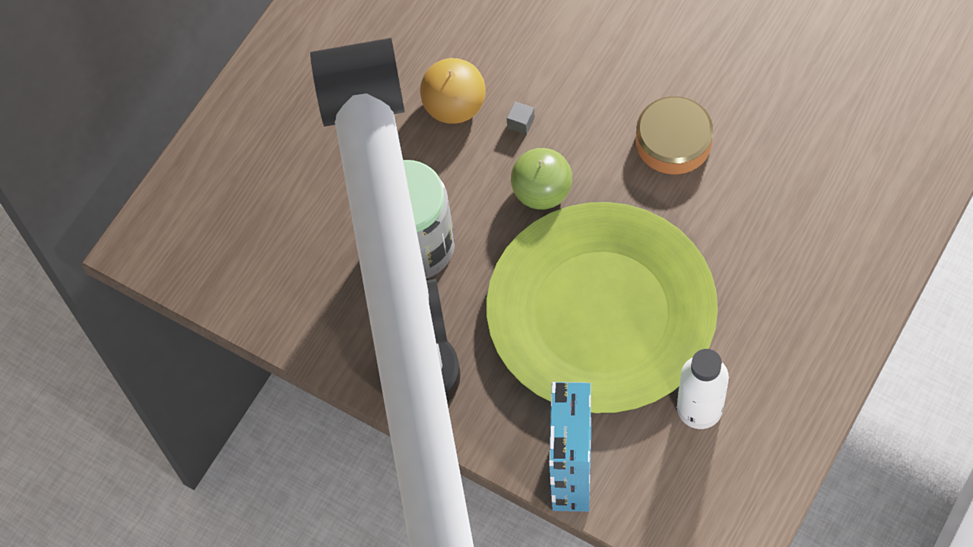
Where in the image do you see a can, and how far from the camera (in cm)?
[674,135], 199.5 cm

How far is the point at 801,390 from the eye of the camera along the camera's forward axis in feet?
6.230

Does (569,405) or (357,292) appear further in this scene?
(357,292)

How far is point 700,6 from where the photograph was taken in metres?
2.105

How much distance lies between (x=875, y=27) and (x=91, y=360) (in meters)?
1.411

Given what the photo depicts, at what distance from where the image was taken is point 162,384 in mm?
2487

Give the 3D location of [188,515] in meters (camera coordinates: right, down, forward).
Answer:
(-0.456, 0.371, 2.769)

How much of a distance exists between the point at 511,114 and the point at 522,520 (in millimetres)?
898

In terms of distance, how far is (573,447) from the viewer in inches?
67.73

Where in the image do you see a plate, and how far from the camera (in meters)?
(601, 304), 1.948 meters

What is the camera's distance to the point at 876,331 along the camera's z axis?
6.307ft

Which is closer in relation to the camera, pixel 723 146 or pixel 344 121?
pixel 344 121

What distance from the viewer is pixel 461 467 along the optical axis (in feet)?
6.184

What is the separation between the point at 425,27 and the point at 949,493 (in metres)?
1.157

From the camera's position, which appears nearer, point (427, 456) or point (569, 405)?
point (427, 456)

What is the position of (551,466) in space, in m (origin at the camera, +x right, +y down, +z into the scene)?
(0.062, 0.184, 1.729)

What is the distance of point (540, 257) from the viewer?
6.458 ft

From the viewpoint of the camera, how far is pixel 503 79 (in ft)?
6.817

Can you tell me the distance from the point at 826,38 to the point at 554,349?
19.55 inches
